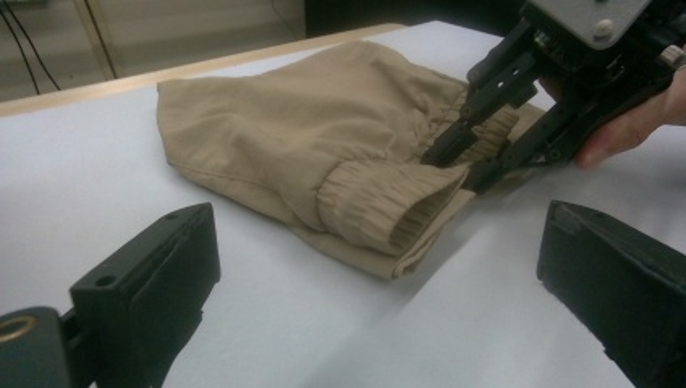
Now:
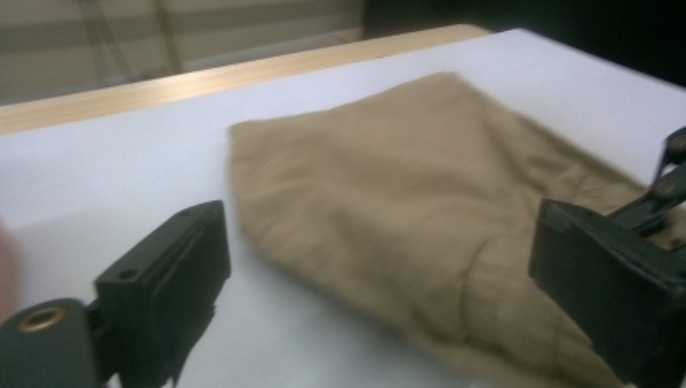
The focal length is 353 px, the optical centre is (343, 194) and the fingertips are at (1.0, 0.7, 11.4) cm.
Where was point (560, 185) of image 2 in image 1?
[439, 104]
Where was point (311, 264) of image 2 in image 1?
[223, 181]
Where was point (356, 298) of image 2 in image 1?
[256, 206]
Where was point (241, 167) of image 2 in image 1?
[168, 112]
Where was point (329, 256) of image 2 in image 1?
[236, 174]
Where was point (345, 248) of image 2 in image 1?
[247, 167]
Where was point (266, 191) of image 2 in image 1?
[187, 125]
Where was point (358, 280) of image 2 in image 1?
[256, 192]
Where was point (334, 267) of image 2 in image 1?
[239, 183]
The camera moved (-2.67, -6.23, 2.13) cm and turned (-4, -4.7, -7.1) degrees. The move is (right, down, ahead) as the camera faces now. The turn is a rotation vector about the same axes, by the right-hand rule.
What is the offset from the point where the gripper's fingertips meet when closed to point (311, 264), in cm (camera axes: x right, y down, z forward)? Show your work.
In image 1: (223, 181)
Lens distortion: small
Corrected for the turn = (223, 181) rotated by (4, 4.7, 7.1) degrees = (258, 144)
Shift in y = 144 - 264 = -120 px
Pixels from centre = 144 - 194 = -50 px
Depth = (focal length * move down - pixels from centre * move ahead) / shift = (353 * (-6.23) - (-50) * 2.13) / (-120) = (-2199.19 - (-106.5)) / (-120) = -2092.69 / (-120) = 17.4 cm
Right of the camera = (x - centre x) * depth / focal length = (311 - 343) * 17.4 / 353 = -1.6 cm
Down from the camera = (y - centre y) * depth / focal length = (264 - 194) * 17.4 / 353 = 3.5 cm
From the fingertips = (right, down, depth) - fingertips = (-1.6, 3.5, 17.4) - (1.0, 0.7, 11.4) = (-2.6, 2.8, 6.0) cm
Between the fingers? no
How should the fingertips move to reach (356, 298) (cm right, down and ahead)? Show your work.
In image 1: (256, 206)
Lens distortion: small
Corrected for the turn = (256, 206) rotated by (4, 4.7, 7.1) degrees = (287, 172)
Shift in y = 172 - 298 = -126 px
Pixels from centre = 172 - 194 = -22 px
Depth = (focal length * move down - pixels from centre * move ahead) / shift = (353 * (-6.23) - (-22) * 2.13) / (-126) = (-2199.19 - (-46.86)) / (-126) = -2152.33 / (-126) = 17.1 cm
Right of the camera = (x - centre x) * depth / focal length = (356 - 343) * 17.1 / 353 = 0.6 cm
Down from the camera = (y - centre y) * depth / focal length = (298 - 194) * 17.1 / 353 = 5.0 cm
From the fingertips = (right, down, depth) - fingertips = (0.6, 5.0, 17.1) - (1.0, 0.7, 11.4) = (-0.4, 4.3, 5.7) cm
Between the fingers? no
